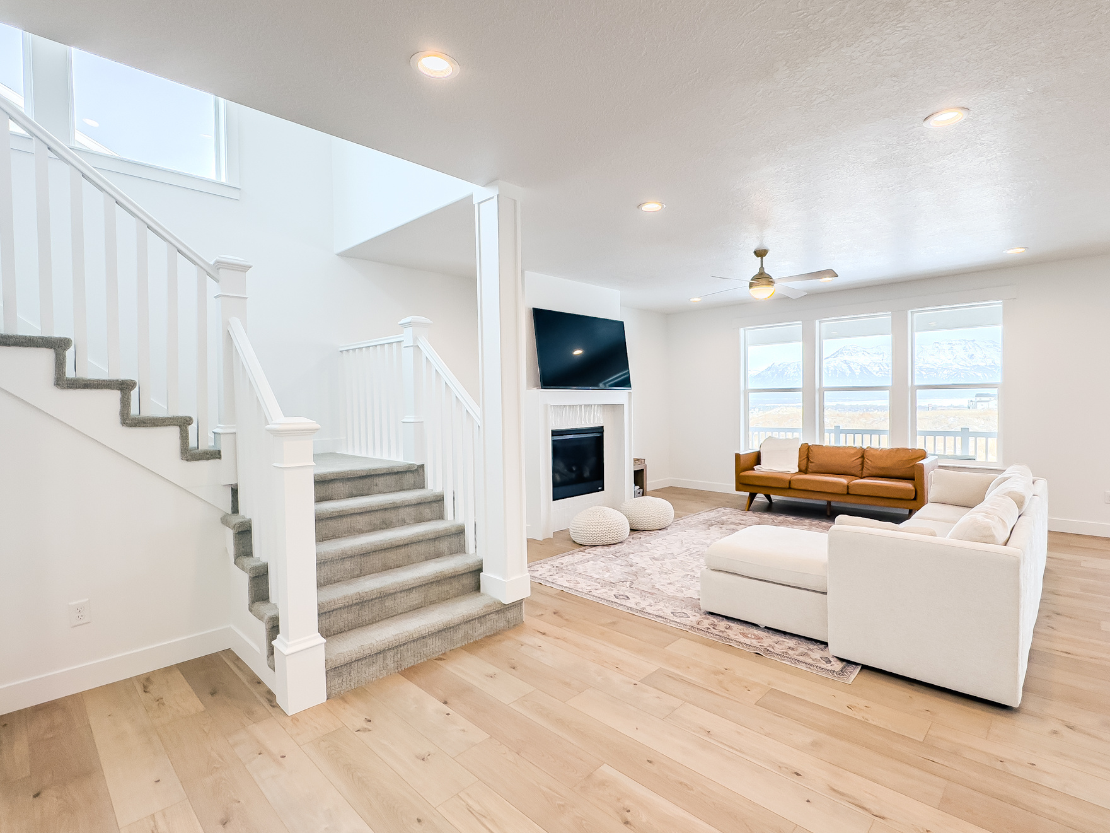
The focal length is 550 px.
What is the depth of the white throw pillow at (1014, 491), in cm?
320.3
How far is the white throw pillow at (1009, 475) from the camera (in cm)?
393.9
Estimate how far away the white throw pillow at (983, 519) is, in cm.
249.2
